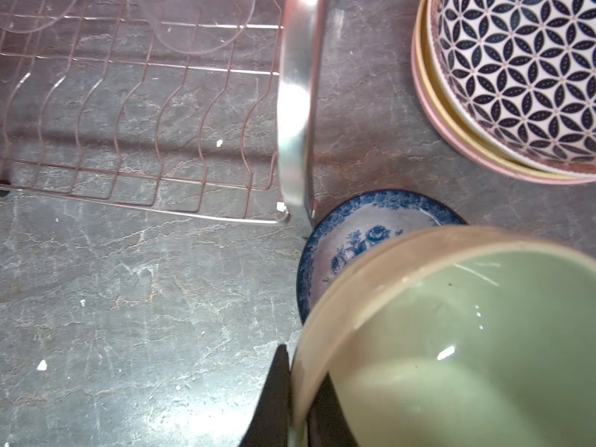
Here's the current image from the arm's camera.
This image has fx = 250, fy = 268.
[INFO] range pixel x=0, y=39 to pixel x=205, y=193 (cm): 30.0
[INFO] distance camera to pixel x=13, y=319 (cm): 22.8
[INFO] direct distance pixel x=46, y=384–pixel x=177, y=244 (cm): 15.9
